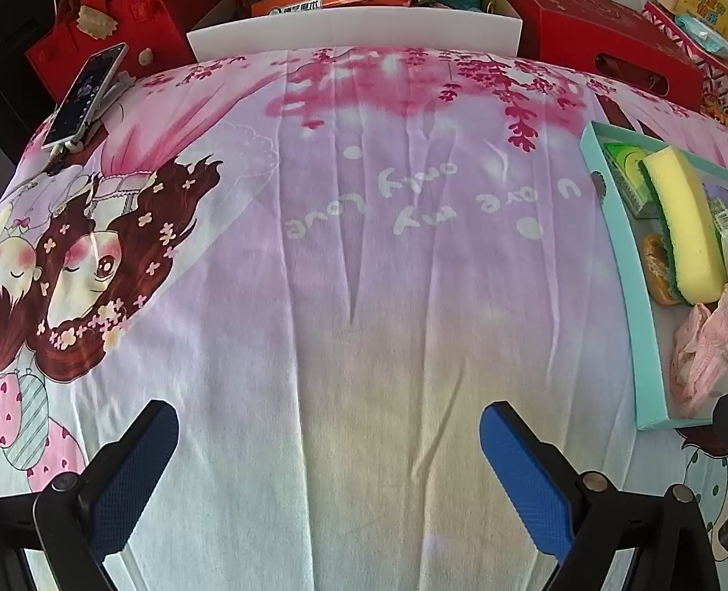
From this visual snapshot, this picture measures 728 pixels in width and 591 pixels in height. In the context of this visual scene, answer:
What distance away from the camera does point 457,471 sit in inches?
6.25

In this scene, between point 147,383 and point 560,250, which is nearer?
point 147,383

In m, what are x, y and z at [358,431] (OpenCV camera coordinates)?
(-0.002, 0.066, 0.170)

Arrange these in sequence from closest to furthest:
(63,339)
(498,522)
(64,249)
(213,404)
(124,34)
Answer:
(498,522)
(213,404)
(63,339)
(64,249)
(124,34)

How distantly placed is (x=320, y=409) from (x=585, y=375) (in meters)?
0.15

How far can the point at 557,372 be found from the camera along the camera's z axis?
177mm

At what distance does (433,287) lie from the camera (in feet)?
0.67

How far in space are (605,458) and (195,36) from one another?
0.57m

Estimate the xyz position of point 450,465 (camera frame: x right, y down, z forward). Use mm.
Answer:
(43, 81, 160)

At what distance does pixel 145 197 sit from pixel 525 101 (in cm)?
34.4

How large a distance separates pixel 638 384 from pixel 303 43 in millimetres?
461

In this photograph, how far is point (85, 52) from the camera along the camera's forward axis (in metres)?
0.34

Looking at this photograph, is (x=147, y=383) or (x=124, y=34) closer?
(x=147, y=383)

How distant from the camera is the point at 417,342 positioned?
0.19m

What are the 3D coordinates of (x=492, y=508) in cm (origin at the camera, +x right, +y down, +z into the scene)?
(6.5, 10.2, 14.9)

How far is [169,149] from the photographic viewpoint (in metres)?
0.27

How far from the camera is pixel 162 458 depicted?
88mm

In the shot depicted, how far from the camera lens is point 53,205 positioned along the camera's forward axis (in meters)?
0.25

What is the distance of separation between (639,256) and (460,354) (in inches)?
5.07

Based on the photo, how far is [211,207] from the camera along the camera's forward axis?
237mm

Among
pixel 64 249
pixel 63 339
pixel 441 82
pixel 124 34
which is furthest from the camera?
pixel 124 34

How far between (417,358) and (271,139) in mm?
202

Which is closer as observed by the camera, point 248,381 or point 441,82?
point 248,381
